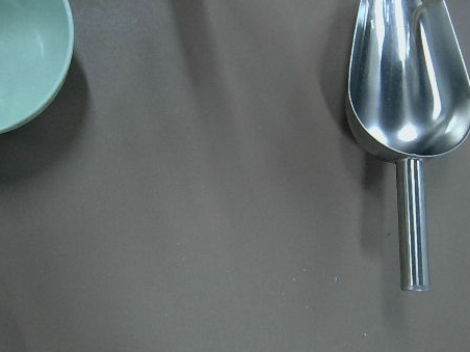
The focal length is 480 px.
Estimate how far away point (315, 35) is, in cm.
38.6
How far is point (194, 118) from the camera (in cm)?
37.1
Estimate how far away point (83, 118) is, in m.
0.36
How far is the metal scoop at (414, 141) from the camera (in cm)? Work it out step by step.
Actual span ~ 7.3 cm
Opposite edges: (356, 139), (459, 144)
Span in pixels = sqrt((459 - 356)**2 + (144 - 139)**2) = 103 px
Distance from the camera = focal length * actual span / span in pixels = 480 * 7.3 / 103 = 34.0 cm
